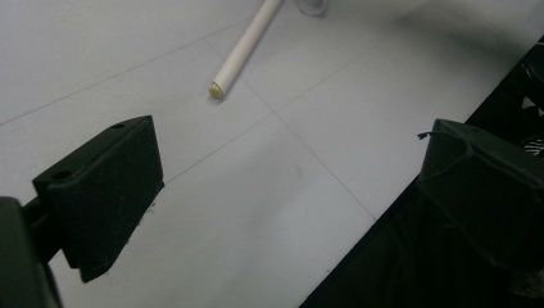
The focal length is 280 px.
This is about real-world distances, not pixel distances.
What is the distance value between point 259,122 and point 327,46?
0.110 meters

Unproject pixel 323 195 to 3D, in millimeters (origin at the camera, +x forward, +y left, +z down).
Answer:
(192, -36, 29)

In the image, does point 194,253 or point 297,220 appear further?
point 297,220

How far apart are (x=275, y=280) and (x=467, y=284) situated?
134mm

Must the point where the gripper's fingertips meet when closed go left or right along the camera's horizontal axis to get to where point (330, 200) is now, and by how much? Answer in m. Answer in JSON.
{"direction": "right", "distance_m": 0.035}

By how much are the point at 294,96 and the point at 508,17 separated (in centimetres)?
33.0

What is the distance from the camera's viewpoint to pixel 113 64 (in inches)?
8.13

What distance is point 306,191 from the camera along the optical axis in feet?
0.625

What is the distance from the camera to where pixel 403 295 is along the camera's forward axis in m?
0.178

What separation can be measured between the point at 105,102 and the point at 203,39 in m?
0.094

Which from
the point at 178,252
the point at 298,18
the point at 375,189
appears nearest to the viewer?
the point at 178,252

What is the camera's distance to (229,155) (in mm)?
191

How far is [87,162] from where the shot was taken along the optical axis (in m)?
0.062

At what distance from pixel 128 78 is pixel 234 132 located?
3.45 inches

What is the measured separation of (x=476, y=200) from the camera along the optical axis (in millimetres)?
70

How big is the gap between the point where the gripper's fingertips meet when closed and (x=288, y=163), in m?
0.091

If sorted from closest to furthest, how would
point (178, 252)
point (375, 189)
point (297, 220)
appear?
point (178, 252) → point (297, 220) → point (375, 189)

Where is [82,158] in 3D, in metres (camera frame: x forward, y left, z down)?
(0.064, 0.044, 0.001)

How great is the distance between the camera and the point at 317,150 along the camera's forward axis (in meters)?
0.207

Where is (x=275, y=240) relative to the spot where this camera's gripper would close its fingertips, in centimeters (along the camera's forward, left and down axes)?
(6.5, 0.3, 5.8)

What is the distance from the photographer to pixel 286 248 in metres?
0.171

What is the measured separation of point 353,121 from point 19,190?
0.739 feet

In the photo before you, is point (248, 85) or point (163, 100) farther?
point (248, 85)

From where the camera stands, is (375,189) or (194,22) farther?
(194,22)

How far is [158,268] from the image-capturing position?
15.3 cm

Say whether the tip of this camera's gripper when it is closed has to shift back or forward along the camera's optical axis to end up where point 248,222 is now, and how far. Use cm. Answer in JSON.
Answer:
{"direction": "forward", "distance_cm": 6.6}

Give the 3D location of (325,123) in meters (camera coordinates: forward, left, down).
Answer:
(0.219, -0.042, -0.024)
